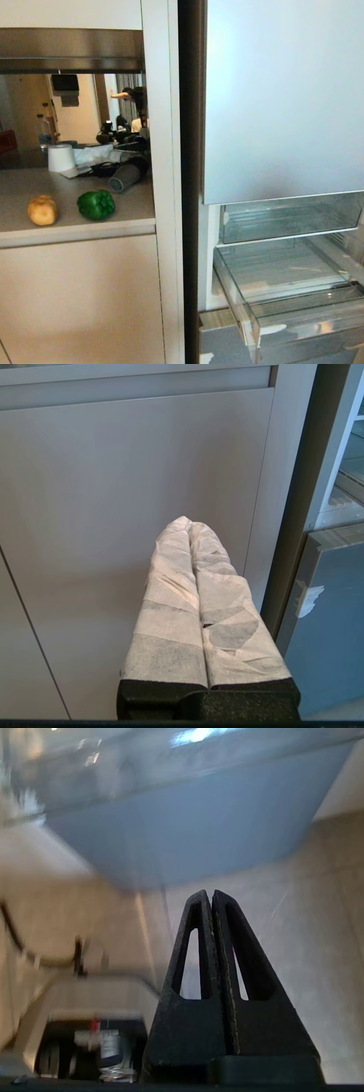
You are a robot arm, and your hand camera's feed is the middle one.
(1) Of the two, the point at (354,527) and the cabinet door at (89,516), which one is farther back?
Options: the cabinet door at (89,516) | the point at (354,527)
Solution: the point at (354,527)
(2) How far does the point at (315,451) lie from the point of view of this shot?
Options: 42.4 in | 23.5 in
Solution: 23.5 in
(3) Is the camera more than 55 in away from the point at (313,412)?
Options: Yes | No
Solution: No
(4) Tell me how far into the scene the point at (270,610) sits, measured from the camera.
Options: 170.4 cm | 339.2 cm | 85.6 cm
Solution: 85.6 cm
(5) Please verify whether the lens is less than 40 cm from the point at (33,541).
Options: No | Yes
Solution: No
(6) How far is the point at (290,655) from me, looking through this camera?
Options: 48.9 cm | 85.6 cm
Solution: 85.6 cm
